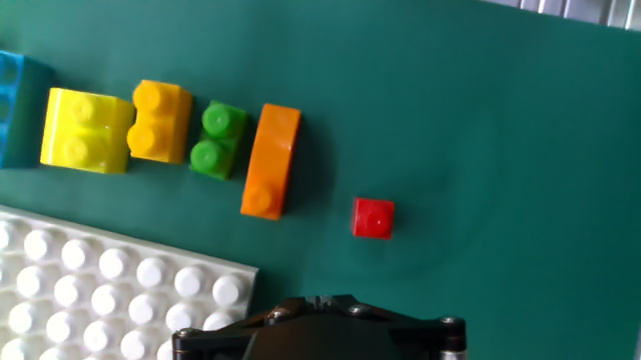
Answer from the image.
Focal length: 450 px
The spot at pixel (x=174, y=139) to the spot at pixel (x=225, y=83), how far in cm? Format: JSON
=> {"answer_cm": 7.1}
If I drew a straight line from the spot at pixel (x=287, y=63) to the spot at pixel (x=251, y=30), how long would it be in cm? Format: JSON
=> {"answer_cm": 4.3}
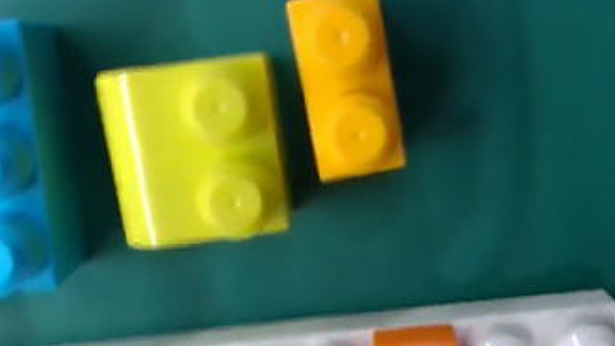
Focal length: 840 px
The spot at pixel (x=38, y=332) to the spot at pixel (x=418, y=319), how far in cm? Format: JSON
=> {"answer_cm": 15.9}
If I drew a straight line from the spot at pixel (x=502, y=333) to the spot at pixel (x=140, y=341), how long would it be in cm? Format: JSON
=> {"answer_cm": 14.8}
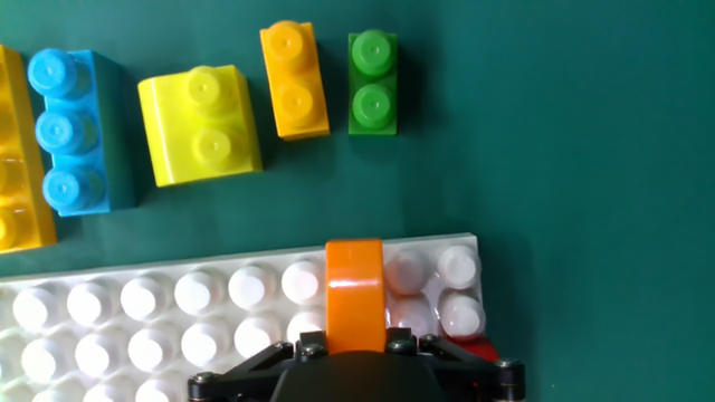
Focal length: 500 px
The spot at pixel (x=533, y=113) to the spot at pixel (x=264, y=44), how far in cm? Format: JSON
=> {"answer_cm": 18.3}
If I drew a straight line from the spot at pixel (x=27, y=340) to the spot at pixel (x=244, y=75), how long would it be in cm? Format: JSON
=> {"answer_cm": 21.5}
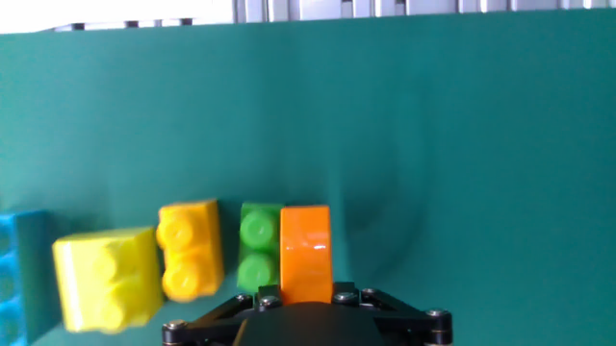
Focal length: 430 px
The spot at pixel (x=120, y=54) to the spot at pixel (x=576, y=233), how far in cm? Format: JSON
=> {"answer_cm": 37.4}
If I drew a straight line from the spot at pixel (x=309, y=120) to the spot at pixel (x=211, y=258), how long would it be in cm? Format: JSON
=> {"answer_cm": 12.4}
